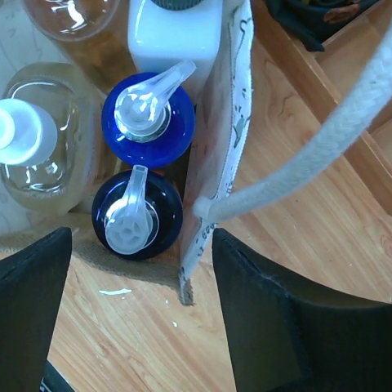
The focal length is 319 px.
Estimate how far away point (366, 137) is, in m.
0.265
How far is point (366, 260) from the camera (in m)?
0.317
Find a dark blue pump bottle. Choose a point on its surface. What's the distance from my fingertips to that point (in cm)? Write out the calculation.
Where the fingertips would meet: pixel (140, 235), depth ≈ 14.9 cm
Dark blue pump bottle: pixel (136, 214), depth ≈ 14.6 cm
Forward = object depth − fingertip depth = 14.6 − 14.9 = -0.3 cm
Right of the fingertips ≈ -0.2 cm
Down from the fingertips ≈ -1.0 cm
Total distance = √(forward² + right² + down²) = √((-0.3)² + (-0.2)² + (-1.0)²) = 1.1 cm
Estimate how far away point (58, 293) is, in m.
0.130
